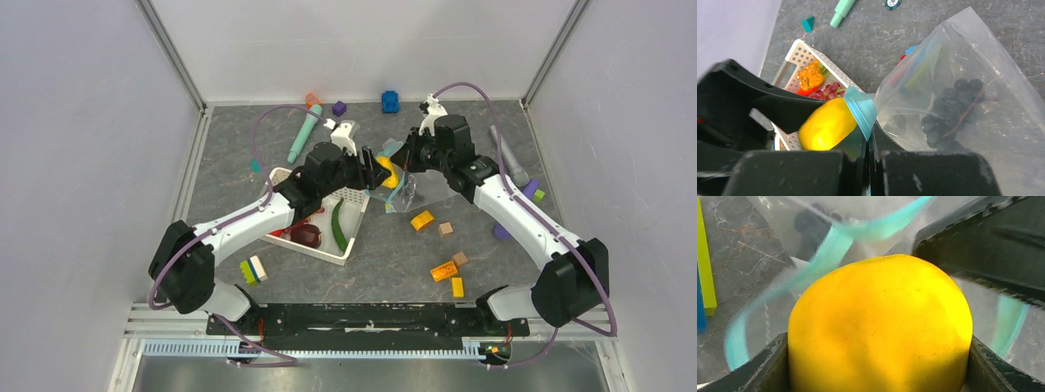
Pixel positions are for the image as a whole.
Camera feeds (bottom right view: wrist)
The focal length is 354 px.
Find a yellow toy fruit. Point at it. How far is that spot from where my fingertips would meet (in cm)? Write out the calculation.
Where the fingertips would meet: pixel (880, 343), depth ~ 14.9 cm
Yellow toy fruit: pixel (880, 343), depth ~ 11.2 cm
Forward = object depth - fingertip depth = 11.2 - 14.9 = -3.7 cm
Right of the fingertips ~ 0.0 cm
Down from the fingertips ~ -0.5 cm
Straight-line distance = sqrt(forward**2 + right**2 + down**2) = sqrt((-3.7)**2 + 0.0**2 + (-0.5)**2) = 3.7 cm
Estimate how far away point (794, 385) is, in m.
0.119
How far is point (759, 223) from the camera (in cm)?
34.7
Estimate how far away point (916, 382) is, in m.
0.113
